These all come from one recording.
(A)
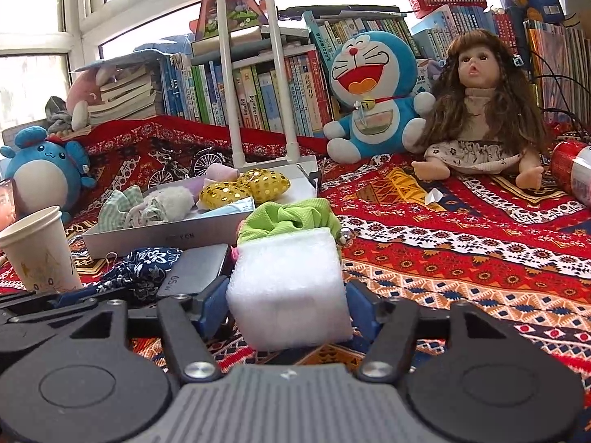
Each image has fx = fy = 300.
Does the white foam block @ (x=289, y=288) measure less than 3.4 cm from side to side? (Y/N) N
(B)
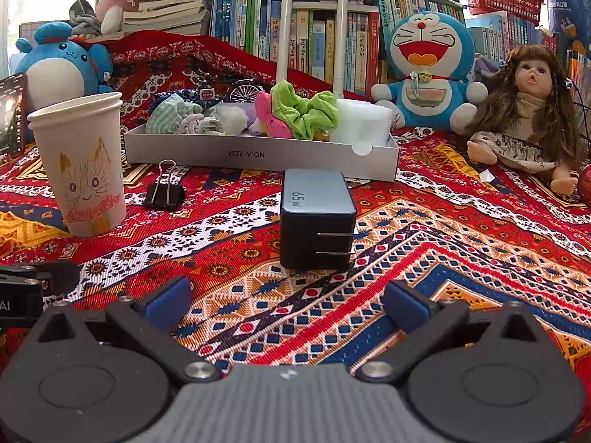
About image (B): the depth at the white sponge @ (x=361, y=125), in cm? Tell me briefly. Estimated at 29.9 cm.
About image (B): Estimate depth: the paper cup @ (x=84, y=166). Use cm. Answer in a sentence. The paper cup @ (x=84, y=166) sits about 16.6 cm away.
